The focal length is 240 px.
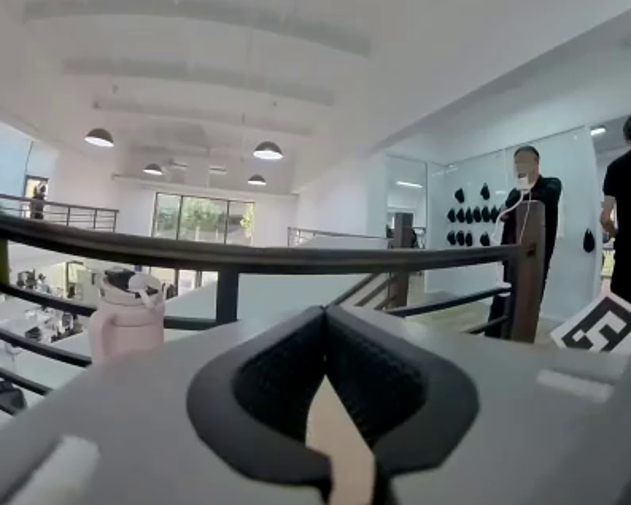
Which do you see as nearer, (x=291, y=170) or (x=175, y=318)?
(x=175, y=318)

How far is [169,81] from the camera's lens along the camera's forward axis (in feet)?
10.15

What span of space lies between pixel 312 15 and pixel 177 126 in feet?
13.21

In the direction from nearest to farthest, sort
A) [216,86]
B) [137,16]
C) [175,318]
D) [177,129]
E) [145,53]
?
[175,318], [137,16], [145,53], [216,86], [177,129]

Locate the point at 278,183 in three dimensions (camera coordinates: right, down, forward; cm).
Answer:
(-95.9, -175.0, 595.0)

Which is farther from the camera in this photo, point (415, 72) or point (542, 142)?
point (542, 142)

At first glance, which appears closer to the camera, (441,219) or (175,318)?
(175,318)

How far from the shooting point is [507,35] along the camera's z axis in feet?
3.18

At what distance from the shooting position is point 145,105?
3.77 metres

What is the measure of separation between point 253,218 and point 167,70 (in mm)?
3760

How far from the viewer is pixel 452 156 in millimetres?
3740

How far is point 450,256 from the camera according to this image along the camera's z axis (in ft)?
3.04

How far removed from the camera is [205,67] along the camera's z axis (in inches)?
118.44

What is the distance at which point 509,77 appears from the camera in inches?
44.54

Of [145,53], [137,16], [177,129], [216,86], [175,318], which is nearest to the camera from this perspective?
[175,318]

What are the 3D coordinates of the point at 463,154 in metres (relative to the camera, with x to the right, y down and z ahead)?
(2.616, -1.610, 3.525)

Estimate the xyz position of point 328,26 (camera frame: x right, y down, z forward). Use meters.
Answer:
(0.136, -2.903, 2.226)

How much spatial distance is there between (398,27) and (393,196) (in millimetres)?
2634

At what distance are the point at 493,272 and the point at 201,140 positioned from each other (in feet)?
21.93

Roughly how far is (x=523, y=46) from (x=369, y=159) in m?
2.58

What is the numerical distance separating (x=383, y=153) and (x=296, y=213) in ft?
10.01

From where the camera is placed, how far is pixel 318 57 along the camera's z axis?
281.4 centimetres

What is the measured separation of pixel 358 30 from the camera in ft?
7.45
